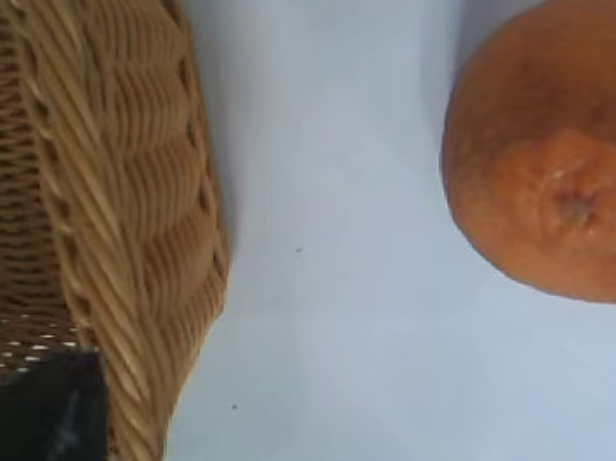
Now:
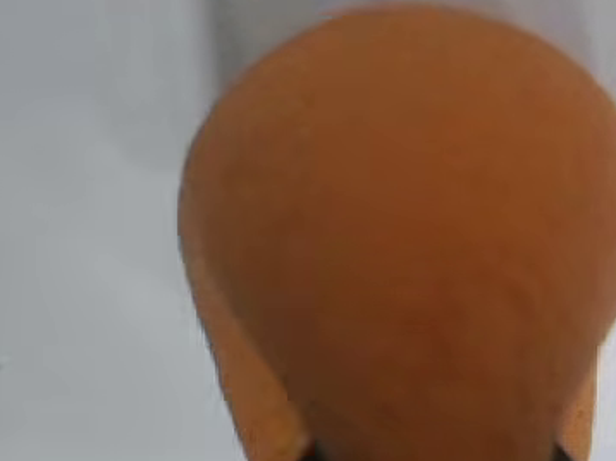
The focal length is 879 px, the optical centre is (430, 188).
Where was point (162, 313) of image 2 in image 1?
[413, 204]
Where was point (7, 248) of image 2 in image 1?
[324, 160]
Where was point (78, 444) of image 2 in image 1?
[338, 308]
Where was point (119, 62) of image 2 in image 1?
[417, 37]
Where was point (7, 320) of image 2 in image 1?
[312, 212]
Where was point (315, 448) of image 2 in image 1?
on the gripper
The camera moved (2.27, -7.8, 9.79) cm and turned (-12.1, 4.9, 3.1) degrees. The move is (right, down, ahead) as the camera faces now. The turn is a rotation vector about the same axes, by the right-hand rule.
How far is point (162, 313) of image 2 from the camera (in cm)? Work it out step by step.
Same point in image 1: (413, 204)
Lens distortion: small
Without the rotation = (413, 204) rotated by (12.1, -4.9, -3.1) degrees = (332, 19)
Parallax in y = 19 − 313 = -294 px
Pixels from centre = 19 − 188 = -169 px
Depth = (focal length × move down − pixels from centre × move ahead) / parallax = (879 × (-7.8) − (-169) × 9.79) / (-294) = (-6856.2 − (-1654.51)) / (-294) = -5201.69 / (-294) = 17.7 cm
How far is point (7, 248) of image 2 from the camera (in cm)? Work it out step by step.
Same point in image 1: (324, 160)
Lens distortion: small
Without the rotation = (324, 160) rotated by (12.1, -4.9, -3.1) degrees = (236, -24)
Parallax in y = -24 − 248 = -272 px
Pixels from centre = -24 − 188 = -212 px
Depth = (focal length × move down − pixels from centre × move ahead) / parallax = (879 × (-7.8) − (-212) × 9.79) / (-272) = (-6856.2 − (-2075.48)) / (-272) = -4780.72 / (-272) = 17.6 cm
